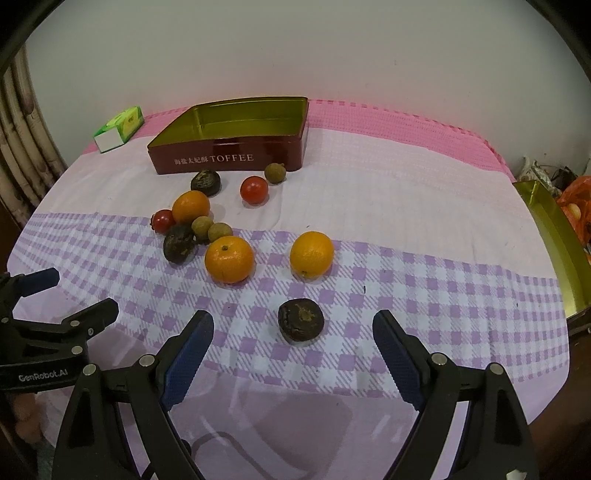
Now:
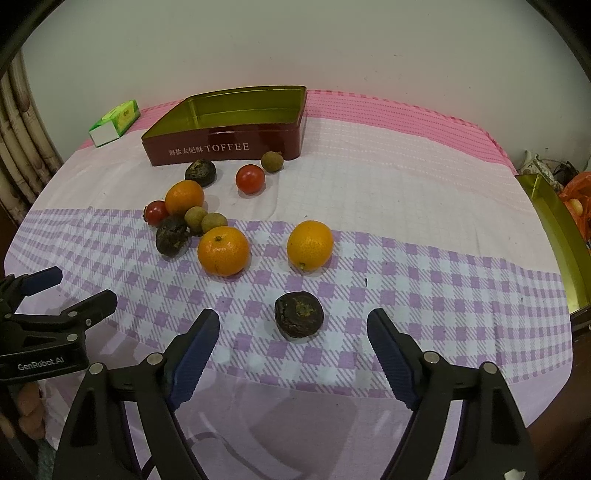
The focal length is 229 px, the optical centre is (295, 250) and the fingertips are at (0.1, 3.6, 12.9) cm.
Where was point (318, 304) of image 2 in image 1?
[319, 309]
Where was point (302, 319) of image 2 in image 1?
[304, 324]
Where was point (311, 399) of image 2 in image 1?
[312, 399]
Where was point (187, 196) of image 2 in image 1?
[194, 206]
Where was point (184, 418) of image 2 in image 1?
[191, 417]
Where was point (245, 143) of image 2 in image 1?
[249, 154]
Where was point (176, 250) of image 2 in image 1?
[183, 257]
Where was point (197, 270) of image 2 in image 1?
[204, 277]
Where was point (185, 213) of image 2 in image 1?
[192, 222]
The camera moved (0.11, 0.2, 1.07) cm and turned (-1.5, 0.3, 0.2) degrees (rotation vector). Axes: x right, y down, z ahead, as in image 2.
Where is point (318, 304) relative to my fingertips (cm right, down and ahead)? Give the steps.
Same point in image 1: (319, 309)
Lens distortion: small
Corrected for the turn = (319, 309) rotated by (1.5, -0.3, -0.2) degrees = (318, 303)
Disparity in y = 303 − 304 = -1 px, too small to triangulate
Estimated depth ≈ 15.6 cm
Right of the camera = (x − centre x) × depth / focal length = (318 − 295) × 15.6 / 229 = 1.6 cm
Down from the camera = (y − centre y) × depth / focal length = (304 − 250) × 15.6 / 229 = 3.7 cm
Offset = (right, down, depth) − fingertips = (1.6, 3.7, 15.6) − (0.1, 3.6, 12.9) = (1.5, 0.1, 2.7) cm
Between the fingers? no
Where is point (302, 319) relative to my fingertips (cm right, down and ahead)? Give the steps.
Same point in image 1: (304, 324)
Lens distortion: small
Corrected for the turn = (304, 324) rotated by (1.5, -0.3, -0.2) degrees = (303, 317)
Disparity in y = 317 − 319 = -2 px, too small to triangulate
Estimated depth ≈ 14.4 cm
Right of the camera ≈ 0.5 cm
Down from the camera ≈ 4.5 cm
Offset = (right, down, depth) − fingertips = (0.5, 4.5, 14.4) − (0.1, 3.6, 12.9) = (0.4, 0.9, 1.5) cm
Between the fingers? maybe
